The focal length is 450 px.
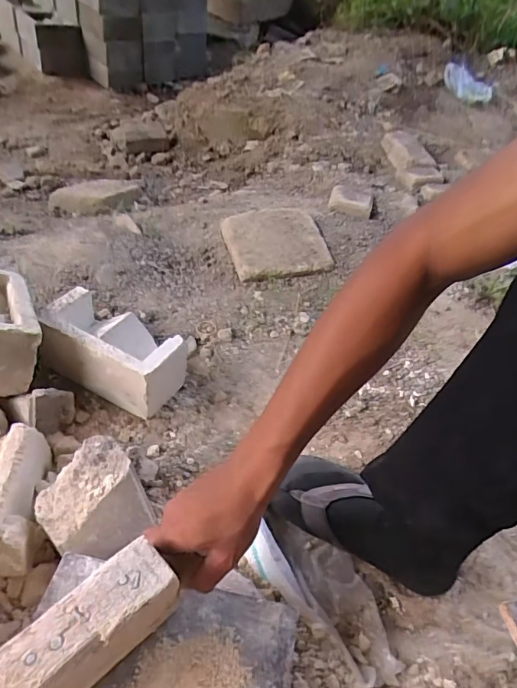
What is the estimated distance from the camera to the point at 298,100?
66.45 inches

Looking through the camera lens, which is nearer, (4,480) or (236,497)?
(236,497)

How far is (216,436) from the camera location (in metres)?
0.67

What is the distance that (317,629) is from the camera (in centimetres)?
47.3

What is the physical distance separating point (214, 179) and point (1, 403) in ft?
3.91

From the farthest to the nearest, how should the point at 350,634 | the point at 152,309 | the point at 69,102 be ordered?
the point at 69,102 → the point at 152,309 → the point at 350,634

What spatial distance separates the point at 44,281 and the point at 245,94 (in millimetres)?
1284

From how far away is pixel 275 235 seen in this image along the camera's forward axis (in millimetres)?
954

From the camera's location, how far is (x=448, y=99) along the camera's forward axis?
203.9cm

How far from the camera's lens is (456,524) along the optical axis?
0.37 metres

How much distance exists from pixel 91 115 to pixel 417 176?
1351 millimetres

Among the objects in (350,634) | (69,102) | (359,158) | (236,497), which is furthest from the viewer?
(69,102)

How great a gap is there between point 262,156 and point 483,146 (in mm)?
838

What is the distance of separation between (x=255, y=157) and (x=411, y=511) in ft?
4.82

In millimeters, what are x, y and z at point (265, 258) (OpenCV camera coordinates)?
(14, -167, 905)

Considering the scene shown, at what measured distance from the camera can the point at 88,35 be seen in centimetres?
196.5

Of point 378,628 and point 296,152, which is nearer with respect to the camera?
point 378,628

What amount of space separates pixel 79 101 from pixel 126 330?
5.580ft

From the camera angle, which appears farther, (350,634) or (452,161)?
(452,161)

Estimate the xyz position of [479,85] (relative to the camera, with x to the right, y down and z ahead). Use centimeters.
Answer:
(101.4, -118.2, 211.1)

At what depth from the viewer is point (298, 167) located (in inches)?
56.64

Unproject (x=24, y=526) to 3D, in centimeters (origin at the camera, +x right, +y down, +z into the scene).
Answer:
(-25.4, 19.9, 48.7)

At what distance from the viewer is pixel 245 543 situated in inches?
15.64
